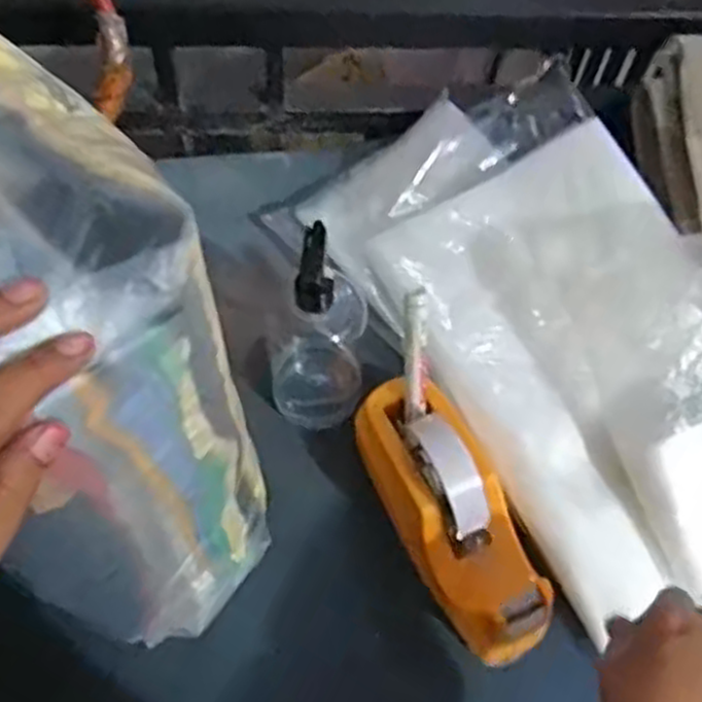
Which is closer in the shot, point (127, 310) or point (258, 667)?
point (127, 310)

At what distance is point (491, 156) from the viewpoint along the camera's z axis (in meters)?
0.708

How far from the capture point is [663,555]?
0.568 metres

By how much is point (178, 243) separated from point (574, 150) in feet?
1.656

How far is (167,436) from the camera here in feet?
1.218

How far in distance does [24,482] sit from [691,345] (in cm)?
44.8

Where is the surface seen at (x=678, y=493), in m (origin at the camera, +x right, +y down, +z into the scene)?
(0.228, 0.099, 0.568)

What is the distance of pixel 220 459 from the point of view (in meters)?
0.458

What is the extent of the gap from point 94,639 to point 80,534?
22.2 centimetres

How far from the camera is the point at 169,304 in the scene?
0.290 meters

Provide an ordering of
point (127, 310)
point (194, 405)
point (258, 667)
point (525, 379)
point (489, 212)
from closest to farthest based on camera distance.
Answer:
1. point (127, 310)
2. point (194, 405)
3. point (258, 667)
4. point (525, 379)
5. point (489, 212)

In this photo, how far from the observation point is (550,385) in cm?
62.8

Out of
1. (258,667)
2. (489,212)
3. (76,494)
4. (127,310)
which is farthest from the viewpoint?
(489,212)

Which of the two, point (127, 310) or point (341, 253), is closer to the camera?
point (127, 310)

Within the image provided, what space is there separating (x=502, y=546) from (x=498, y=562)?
12 mm

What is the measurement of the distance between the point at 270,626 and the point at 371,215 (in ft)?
1.130

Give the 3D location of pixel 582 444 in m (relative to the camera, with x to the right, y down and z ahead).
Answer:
(0.172, 0.069, 0.605)

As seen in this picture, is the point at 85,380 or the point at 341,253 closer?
the point at 85,380

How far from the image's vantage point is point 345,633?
58.6 cm

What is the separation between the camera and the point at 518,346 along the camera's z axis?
64.9cm

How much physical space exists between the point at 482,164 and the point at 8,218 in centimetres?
49.9

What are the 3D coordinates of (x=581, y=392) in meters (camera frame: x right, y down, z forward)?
(0.173, 0.031, 0.611)

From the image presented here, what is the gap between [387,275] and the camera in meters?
0.682
